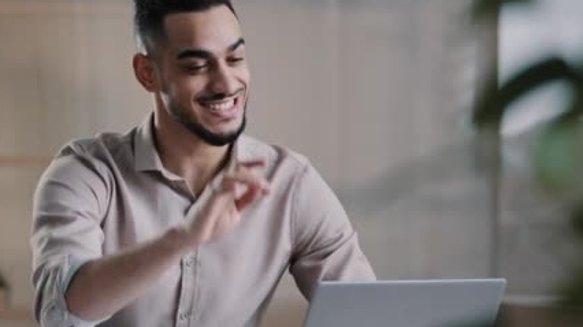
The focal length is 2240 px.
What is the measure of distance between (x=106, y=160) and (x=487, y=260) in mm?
2991

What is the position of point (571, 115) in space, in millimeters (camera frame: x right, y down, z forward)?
(58, -10, 466)

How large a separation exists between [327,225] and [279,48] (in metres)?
2.65

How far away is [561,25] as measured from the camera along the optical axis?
0.58 meters

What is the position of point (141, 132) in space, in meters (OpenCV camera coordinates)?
(-0.28, -0.06, 4.21)

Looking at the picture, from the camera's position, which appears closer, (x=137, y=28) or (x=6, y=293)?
(x=137, y=28)

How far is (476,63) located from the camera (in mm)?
6662

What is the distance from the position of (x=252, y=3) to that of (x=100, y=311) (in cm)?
325

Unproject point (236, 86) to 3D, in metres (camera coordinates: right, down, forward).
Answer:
(-0.10, -0.14, 4.12)

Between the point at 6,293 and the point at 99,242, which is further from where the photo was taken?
the point at 6,293

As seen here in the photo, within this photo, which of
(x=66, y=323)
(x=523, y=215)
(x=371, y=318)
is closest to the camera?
(x=371, y=318)

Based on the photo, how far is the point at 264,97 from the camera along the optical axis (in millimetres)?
6864

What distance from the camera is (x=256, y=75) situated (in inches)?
270

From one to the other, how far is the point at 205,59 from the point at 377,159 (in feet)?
9.44

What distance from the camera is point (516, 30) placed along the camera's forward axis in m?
0.65

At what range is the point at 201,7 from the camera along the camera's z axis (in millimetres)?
4205

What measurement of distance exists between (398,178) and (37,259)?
3461 mm

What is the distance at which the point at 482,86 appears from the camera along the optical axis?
497 millimetres

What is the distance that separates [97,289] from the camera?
3661mm

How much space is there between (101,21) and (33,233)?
282cm

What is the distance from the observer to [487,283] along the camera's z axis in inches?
121

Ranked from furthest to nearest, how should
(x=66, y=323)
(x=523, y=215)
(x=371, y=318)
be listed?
1. (x=523, y=215)
2. (x=66, y=323)
3. (x=371, y=318)
